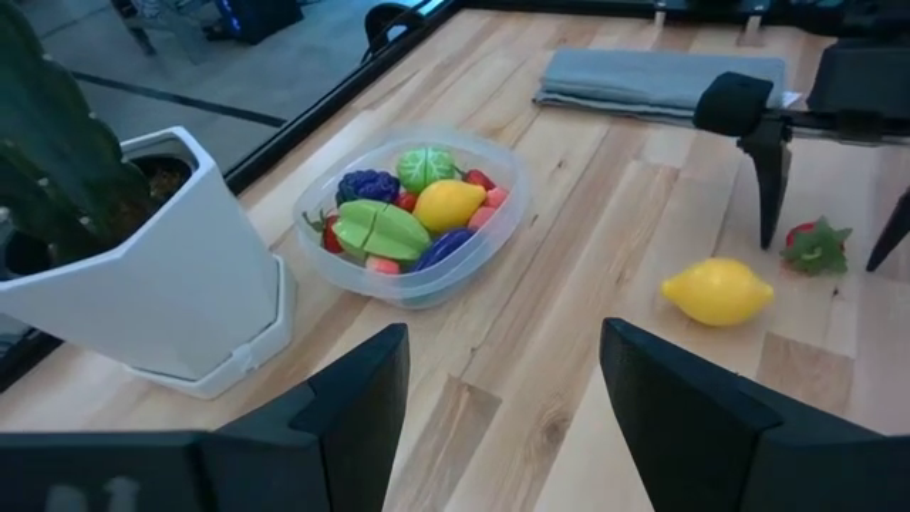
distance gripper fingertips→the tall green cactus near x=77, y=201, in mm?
Looks like 253 millimeters.
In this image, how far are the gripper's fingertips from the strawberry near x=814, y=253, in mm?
Roughly 305 millimeters.
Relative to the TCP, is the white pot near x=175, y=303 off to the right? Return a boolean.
False
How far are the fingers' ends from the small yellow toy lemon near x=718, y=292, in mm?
Roughly 231 millimeters.
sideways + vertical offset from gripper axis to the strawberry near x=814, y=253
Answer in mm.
The in-plane displacement from the gripper axis to the strawberry near x=814, y=253 amounts to 229 millimeters to the right and 46 millimeters down.
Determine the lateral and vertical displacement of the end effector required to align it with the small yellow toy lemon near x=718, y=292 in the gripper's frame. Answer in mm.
It's 150 millimeters to the right and 60 millimeters down in the gripper's frame.
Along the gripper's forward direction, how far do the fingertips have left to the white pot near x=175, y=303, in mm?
Estimated 145 millimeters.
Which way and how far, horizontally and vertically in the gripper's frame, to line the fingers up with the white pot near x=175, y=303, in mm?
The alignment correction needed for the white pot near x=175, y=303 in the gripper's own frame is 177 millimeters to the left and 59 millimeters down.
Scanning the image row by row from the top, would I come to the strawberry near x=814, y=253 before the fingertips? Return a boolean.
True.
